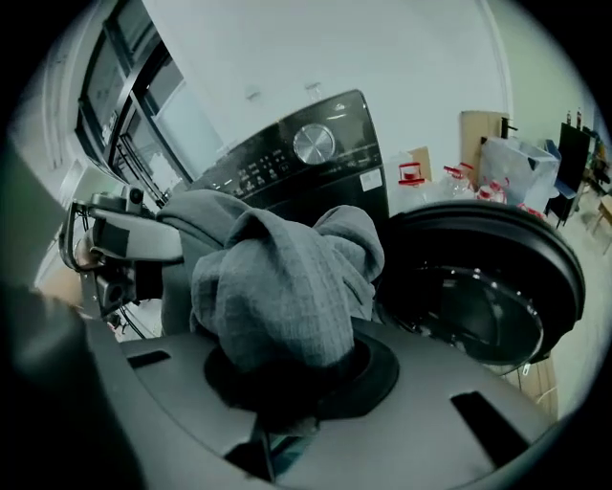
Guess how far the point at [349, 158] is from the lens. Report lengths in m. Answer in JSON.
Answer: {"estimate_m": 0.218}
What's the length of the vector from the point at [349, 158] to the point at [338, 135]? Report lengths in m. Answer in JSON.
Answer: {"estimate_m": 0.042}
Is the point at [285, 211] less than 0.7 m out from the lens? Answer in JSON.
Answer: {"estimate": true}
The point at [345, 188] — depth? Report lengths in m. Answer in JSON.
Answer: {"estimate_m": 0.254}
